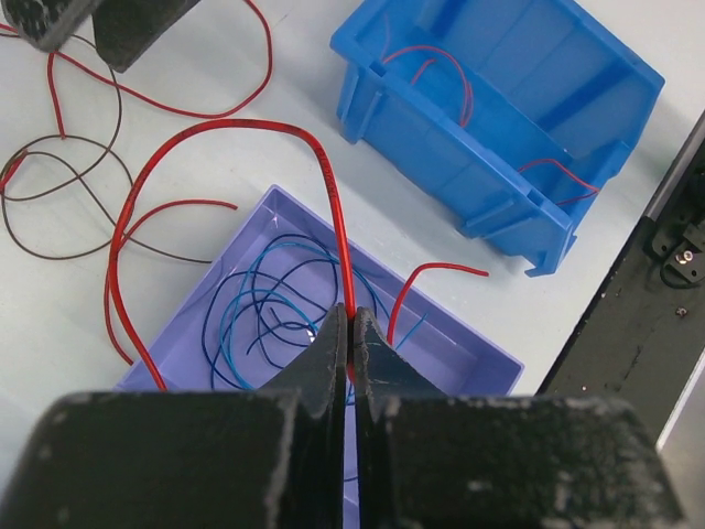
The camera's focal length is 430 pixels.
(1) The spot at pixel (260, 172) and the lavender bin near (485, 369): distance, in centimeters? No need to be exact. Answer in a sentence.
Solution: The spot at pixel (260, 172) and the lavender bin near (485, 369) are 25cm apart.
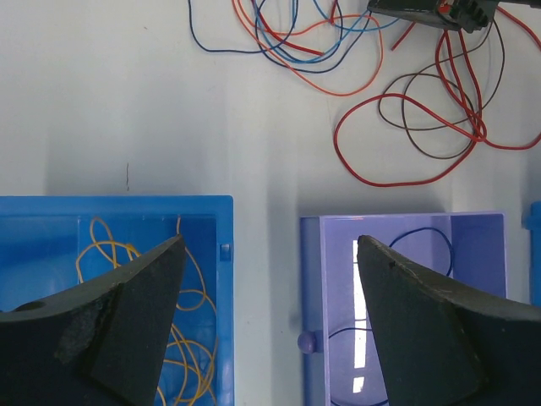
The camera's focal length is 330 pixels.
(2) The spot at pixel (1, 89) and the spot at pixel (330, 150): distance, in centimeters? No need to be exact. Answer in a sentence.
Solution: The spot at pixel (1, 89) and the spot at pixel (330, 150) are 31cm apart.
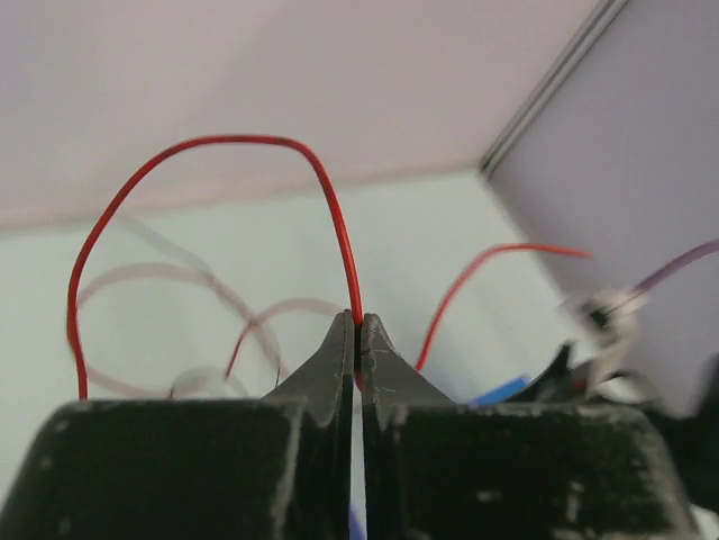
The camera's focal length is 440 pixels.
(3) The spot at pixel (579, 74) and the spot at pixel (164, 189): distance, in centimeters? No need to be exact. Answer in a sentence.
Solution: The spot at pixel (579, 74) and the spot at pixel (164, 189) are 70cm apart.
